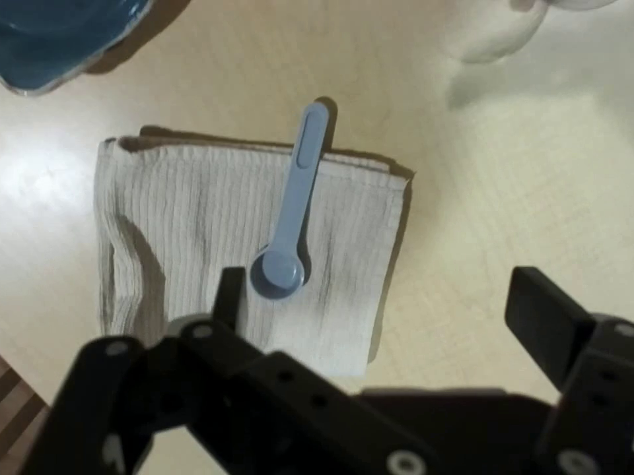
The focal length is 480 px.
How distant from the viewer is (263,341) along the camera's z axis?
0.39 m

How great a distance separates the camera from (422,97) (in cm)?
35.1

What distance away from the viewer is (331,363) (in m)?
0.40

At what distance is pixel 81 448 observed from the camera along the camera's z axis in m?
0.08

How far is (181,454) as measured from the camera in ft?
1.45

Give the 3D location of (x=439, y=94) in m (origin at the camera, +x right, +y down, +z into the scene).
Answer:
(0.087, -0.102, 0.351)

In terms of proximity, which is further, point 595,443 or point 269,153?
point 269,153

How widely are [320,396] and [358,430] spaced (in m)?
0.01

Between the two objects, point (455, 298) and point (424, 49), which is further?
point (455, 298)

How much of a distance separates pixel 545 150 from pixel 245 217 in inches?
8.94

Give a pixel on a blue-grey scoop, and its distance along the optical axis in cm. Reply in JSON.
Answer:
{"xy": [296, 195], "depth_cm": 34.5}

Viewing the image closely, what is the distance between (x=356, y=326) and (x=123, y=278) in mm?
181

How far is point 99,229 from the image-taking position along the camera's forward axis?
0.34 metres

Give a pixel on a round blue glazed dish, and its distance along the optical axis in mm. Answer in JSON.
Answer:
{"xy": [36, 36], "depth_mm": 305}

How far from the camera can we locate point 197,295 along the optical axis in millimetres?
368

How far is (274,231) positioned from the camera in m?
0.35

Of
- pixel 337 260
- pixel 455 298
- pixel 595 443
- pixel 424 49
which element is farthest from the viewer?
pixel 455 298

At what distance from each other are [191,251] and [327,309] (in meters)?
0.12

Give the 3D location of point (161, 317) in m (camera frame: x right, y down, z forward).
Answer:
(-0.121, 0.063, 0.371)
